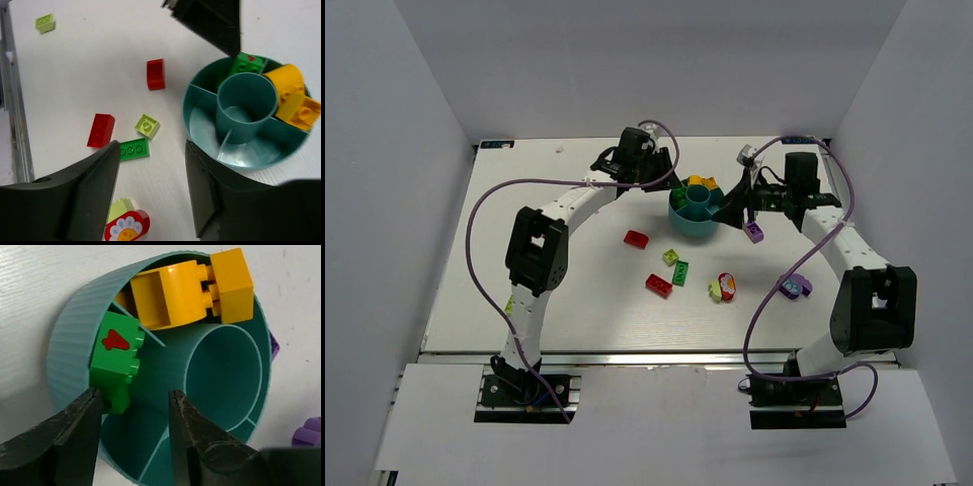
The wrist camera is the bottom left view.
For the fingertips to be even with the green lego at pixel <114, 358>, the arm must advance 0.023 m.
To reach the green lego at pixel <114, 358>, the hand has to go left.
